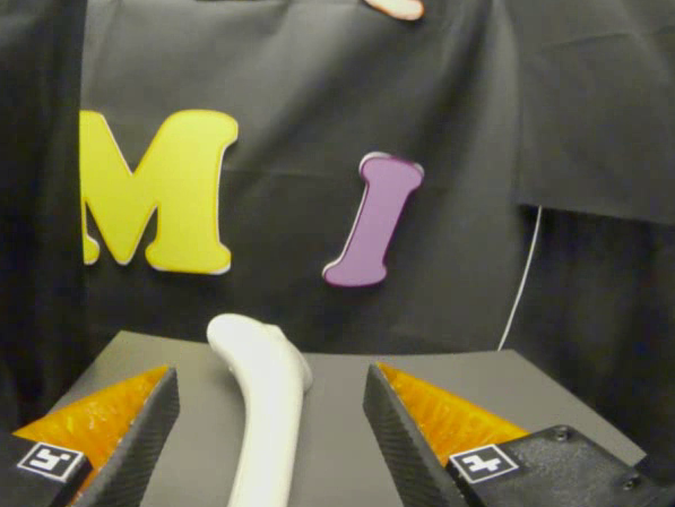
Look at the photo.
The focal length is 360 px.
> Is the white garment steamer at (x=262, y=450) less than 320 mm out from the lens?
Yes.
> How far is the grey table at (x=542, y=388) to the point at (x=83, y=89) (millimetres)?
Approximately 869 mm.
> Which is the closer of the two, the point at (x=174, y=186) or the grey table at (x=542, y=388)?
The grey table at (x=542, y=388).
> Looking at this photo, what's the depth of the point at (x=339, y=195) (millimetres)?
Approximately 671 mm.
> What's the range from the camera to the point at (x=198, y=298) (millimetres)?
Approximately 643 mm.
